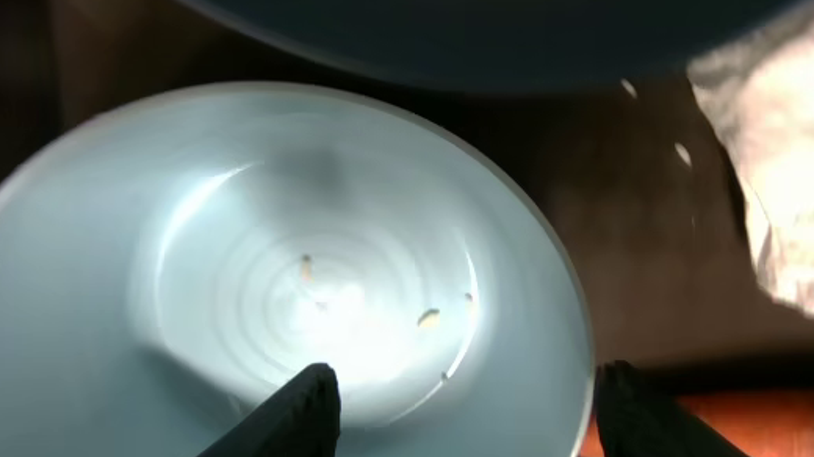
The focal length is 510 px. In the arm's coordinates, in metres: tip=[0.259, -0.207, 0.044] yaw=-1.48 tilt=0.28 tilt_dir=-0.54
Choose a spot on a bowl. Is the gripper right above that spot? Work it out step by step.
Bowl: pixel (257, 230)
Spot straight below the gripper: (436, 294)
Gap right in the image ≈ -0.045 m
Gap up in the image ≈ 0.019 m
Image right, in the arm's axes = (cos(yaw), sin(yaw)) = (cos(-1.48), sin(-1.48)) = (0.091, -0.996)
Image up, in the arm's axes = (-sin(yaw), cos(yaw)) = (0.996, 0.091)
Move = gap right × image right + gap up × image up = -0.045 × (0.091, -0.996) + 0.019 × (0.996, 0.091) = (0.015, 0.047) m
Goal = tip + move = (0.259, -0.207) + (0.015, 0.047) = (0.274, -0.160) m
Distance to move = √(0.015² + 0.047²) = 0.049 m
Lined up (within 0.02 m)? 0.049 ≥ 0.02, so no
